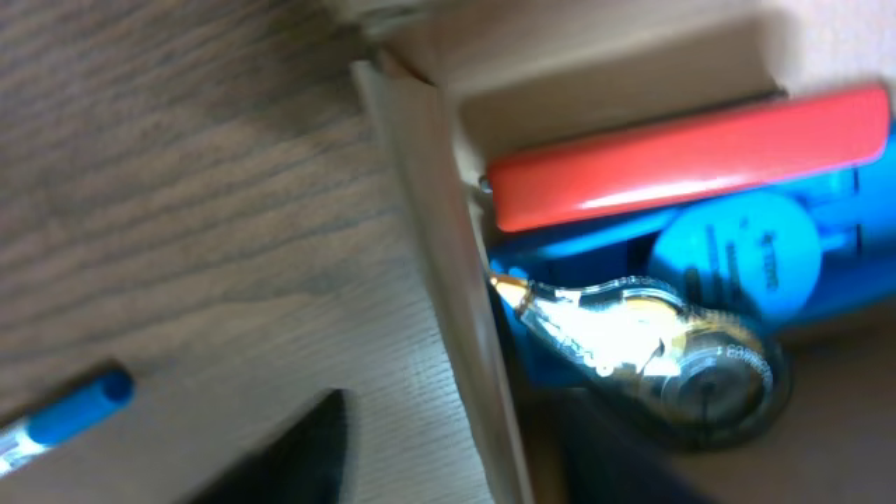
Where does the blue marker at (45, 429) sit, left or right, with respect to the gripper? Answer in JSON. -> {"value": "left"}
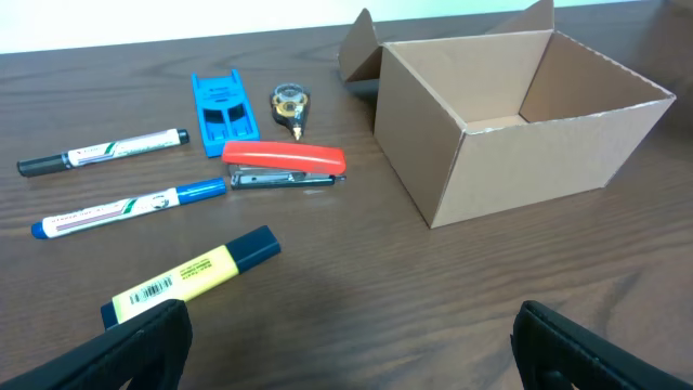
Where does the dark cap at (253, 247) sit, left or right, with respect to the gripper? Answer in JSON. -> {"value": "left"}
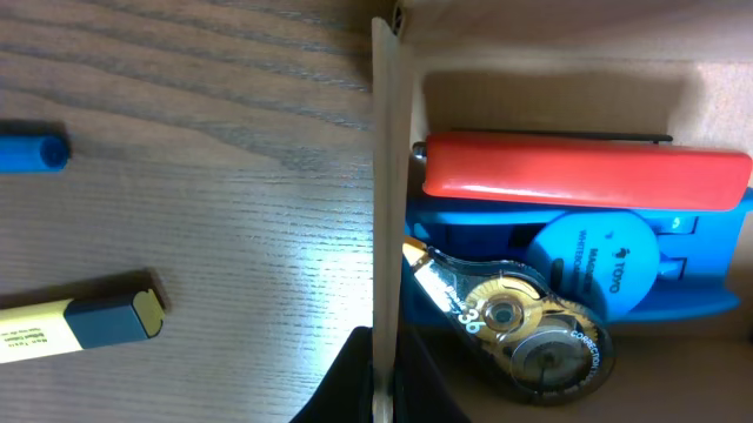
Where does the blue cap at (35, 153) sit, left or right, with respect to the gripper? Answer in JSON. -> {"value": "left"}
